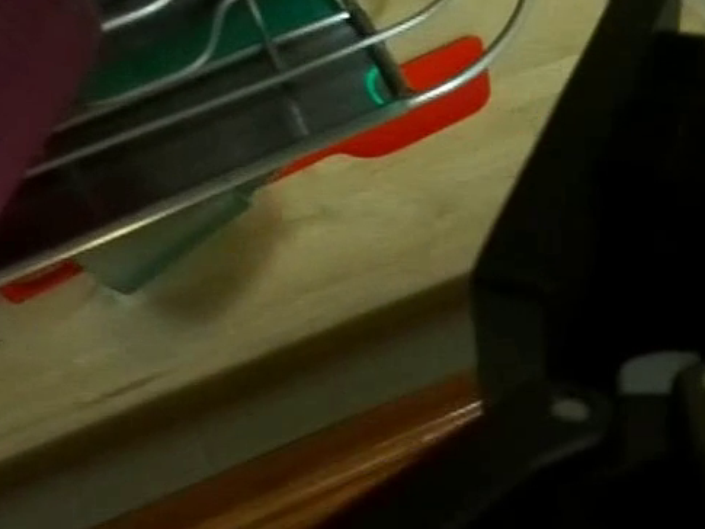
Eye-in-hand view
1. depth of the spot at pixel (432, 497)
Roughly 10.6 centimeters.
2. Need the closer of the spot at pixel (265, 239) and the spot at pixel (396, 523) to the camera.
The spot at pixel (396, 523) is in front.
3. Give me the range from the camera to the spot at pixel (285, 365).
About 72.1 centimeters.
